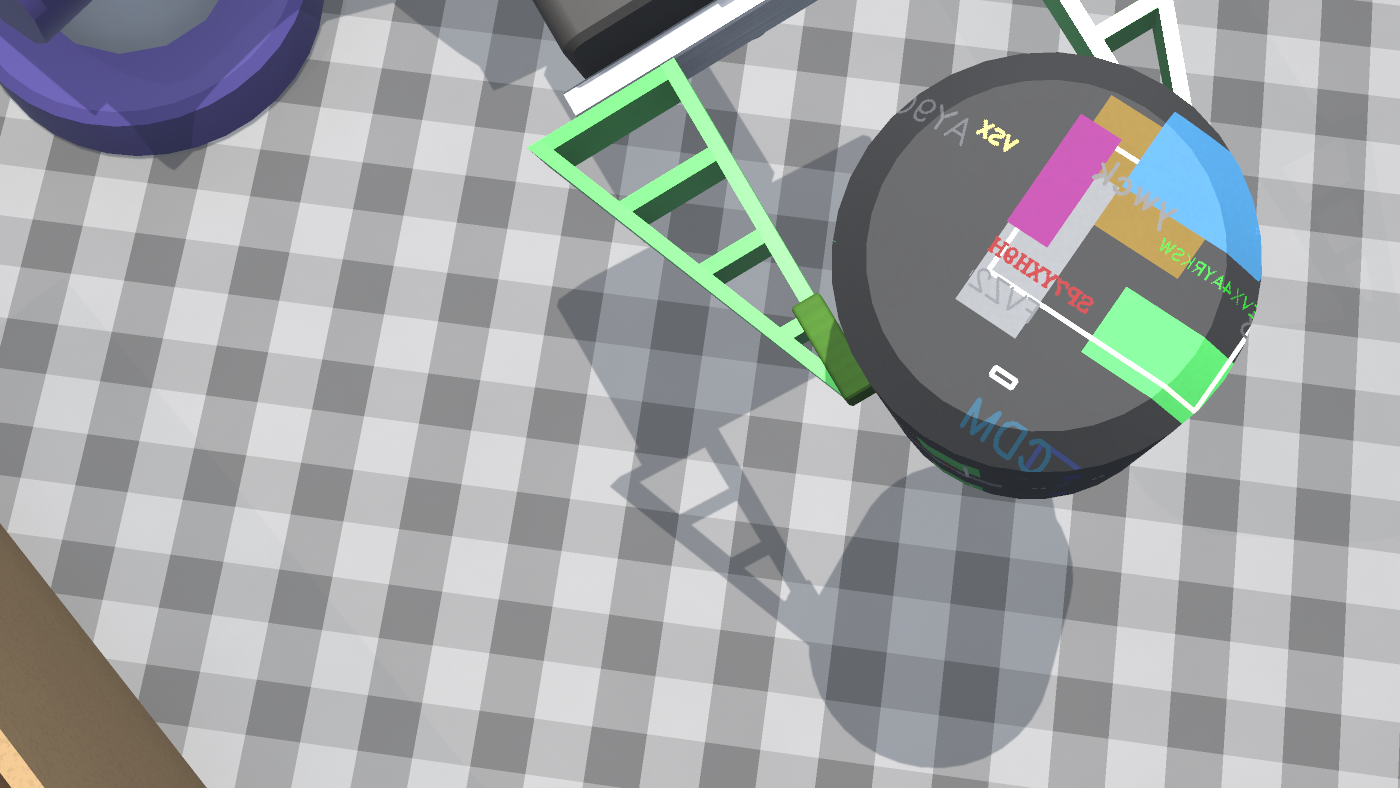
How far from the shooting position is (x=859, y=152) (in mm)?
749

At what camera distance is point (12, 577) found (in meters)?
0.65

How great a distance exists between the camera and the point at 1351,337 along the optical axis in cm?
72.6

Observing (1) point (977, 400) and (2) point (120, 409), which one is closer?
(1) point (977, 400)

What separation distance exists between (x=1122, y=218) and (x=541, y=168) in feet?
1.53

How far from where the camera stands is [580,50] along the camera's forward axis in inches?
14.58

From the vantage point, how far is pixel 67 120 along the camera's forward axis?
2.372 ft

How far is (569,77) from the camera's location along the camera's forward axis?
75.9cm

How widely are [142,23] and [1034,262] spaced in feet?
1.61

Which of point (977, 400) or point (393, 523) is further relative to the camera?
point (393, 523)

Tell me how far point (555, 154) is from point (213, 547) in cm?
36.8

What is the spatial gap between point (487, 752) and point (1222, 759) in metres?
0.26

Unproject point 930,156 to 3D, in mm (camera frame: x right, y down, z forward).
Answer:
(36, -38, 307)

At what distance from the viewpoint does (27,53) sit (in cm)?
72.5

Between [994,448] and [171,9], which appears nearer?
[994,448]

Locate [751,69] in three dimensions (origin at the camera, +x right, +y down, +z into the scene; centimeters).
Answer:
(2.0, -12.7, 75.9)

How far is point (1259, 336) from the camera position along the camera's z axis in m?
0.73
